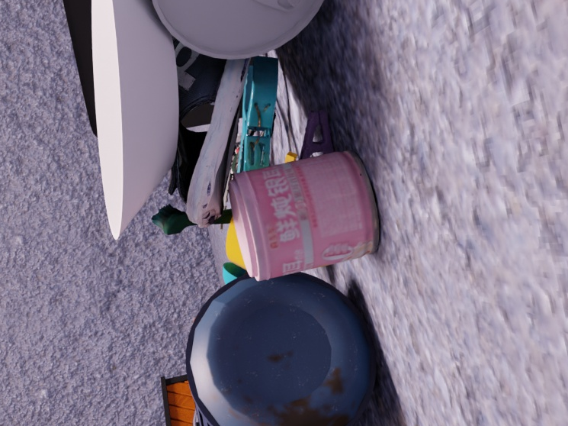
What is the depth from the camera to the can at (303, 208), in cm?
42.3
